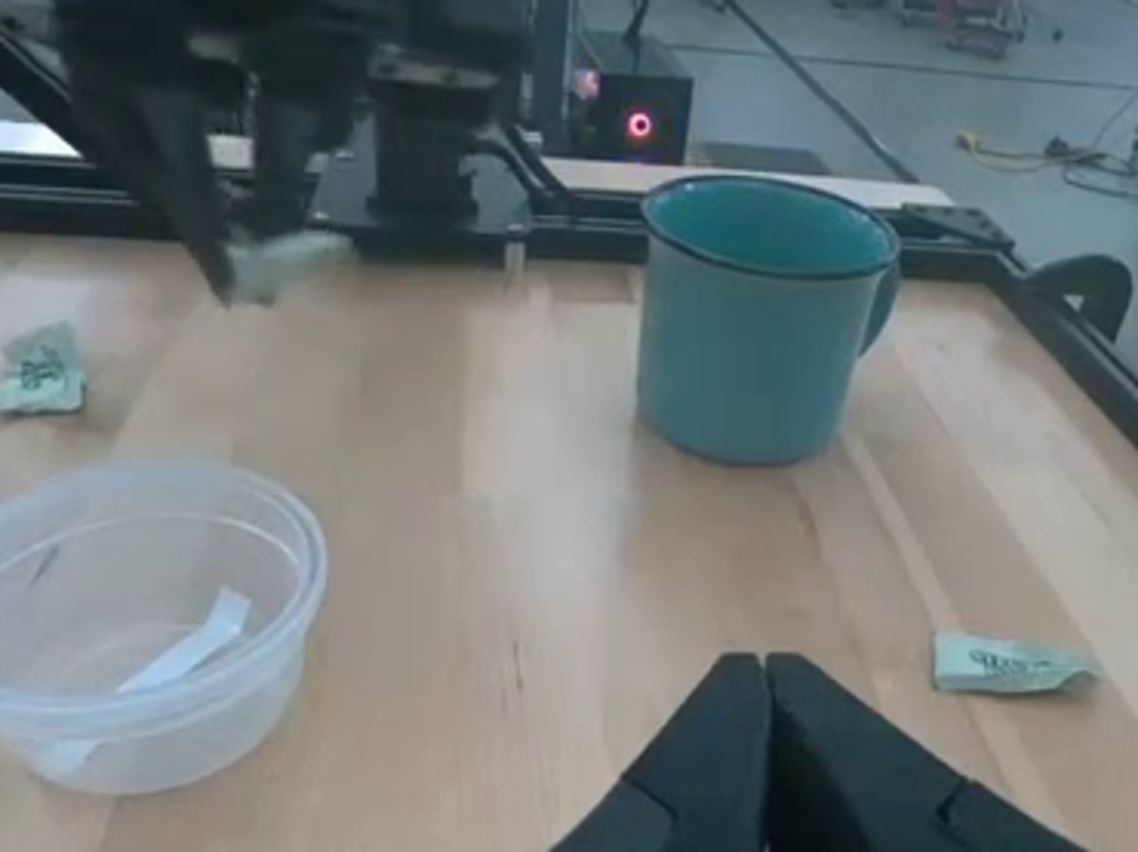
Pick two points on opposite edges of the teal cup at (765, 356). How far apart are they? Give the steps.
True size ≈ 13.4 cm
Edges: (762, 464), (772, 184)
Apparent size = √((772 - 762)² + (464 - 184)²) = 280 px
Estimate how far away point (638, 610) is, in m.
0.37
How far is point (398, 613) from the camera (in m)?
0.35
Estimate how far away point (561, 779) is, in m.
0.30
